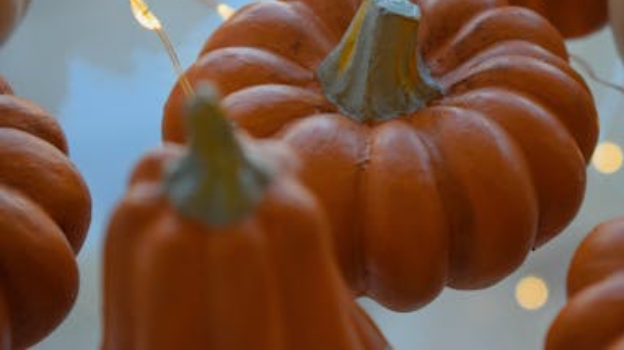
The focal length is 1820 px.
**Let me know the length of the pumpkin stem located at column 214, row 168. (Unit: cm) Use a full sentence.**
The object referred to as the pumpkin stem located at column 214, row 168 is roughly 1.7cm long.

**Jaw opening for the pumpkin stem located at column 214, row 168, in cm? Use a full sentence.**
Side to side, the width of the pumpkin stem located at column 214, row 168 is about 1.2cm.

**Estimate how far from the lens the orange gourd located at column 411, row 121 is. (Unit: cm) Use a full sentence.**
In camera coordinates, the orange gourd located at column 411, row 121 has a depth of 29.6cm.

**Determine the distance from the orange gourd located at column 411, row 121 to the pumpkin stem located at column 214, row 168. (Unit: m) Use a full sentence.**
The vector from the orange gourd located at column 411, row 121 to the pumpkin stem located at column 214, row 168 has a length of 0.080m.

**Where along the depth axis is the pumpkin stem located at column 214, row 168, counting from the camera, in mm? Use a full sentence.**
From the lens, the pumpkin stem located at column 214, row 168 is about 220mm away.

